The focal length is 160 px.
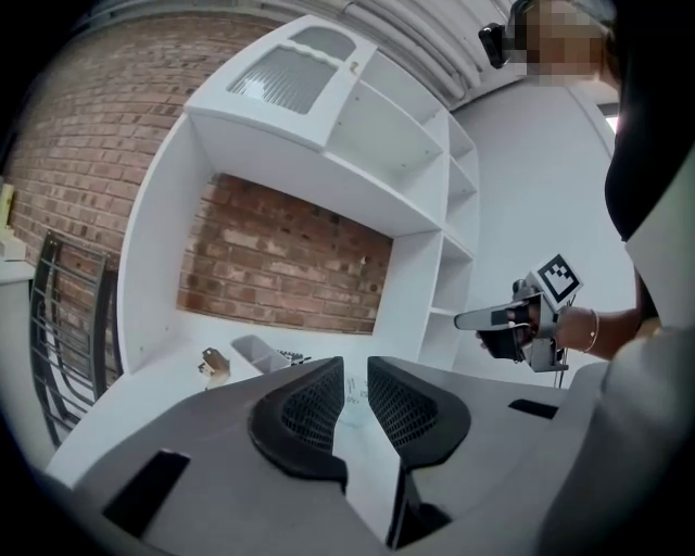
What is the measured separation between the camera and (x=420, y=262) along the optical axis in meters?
0.525

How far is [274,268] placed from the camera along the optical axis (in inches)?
21.15

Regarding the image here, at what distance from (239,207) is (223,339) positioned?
0.418 meters

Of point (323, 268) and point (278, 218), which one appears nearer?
point (278, 218)

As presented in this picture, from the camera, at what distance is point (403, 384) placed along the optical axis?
0.234ft

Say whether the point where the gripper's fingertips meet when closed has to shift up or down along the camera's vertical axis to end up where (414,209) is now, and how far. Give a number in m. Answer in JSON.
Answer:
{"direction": "up", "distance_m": 0.236}

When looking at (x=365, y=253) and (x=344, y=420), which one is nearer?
(x=344, y=420)

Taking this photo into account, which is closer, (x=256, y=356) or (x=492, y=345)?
(x=492, y=345)

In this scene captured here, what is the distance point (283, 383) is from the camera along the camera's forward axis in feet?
0.229

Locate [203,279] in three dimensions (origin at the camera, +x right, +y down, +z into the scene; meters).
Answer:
(-0.480, 0.009, 0.424)

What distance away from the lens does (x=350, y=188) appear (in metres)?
0.384

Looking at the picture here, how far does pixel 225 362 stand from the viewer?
0.300 metres

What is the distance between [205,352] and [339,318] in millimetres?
485

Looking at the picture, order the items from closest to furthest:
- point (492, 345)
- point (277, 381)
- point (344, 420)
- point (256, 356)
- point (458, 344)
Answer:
point (277, 381) < point (492, 345) < point (344, 420) < point (256, 356) < point (458, 344)

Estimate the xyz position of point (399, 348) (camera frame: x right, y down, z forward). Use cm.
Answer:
(15.7, 24.1, 51.9)

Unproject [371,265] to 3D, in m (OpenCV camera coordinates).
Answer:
(0.087, -0.051, 0.735)

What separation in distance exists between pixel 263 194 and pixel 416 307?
0.639 metres

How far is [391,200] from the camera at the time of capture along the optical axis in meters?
0.395

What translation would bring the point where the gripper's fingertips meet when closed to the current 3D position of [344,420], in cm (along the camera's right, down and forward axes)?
(-2.2, 20.2, 12.6)

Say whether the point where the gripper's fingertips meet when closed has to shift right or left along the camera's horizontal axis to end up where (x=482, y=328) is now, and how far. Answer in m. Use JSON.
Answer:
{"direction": "right", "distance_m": 0.178}

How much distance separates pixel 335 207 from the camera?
1.709ft

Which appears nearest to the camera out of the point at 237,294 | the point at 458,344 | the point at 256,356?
the point at 256,356

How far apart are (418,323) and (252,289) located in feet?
1.815

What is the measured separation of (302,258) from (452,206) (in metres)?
0.763

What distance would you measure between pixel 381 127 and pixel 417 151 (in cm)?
16.8

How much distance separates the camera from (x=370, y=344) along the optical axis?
2.094 feet

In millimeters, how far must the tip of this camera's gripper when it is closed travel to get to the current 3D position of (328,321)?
569
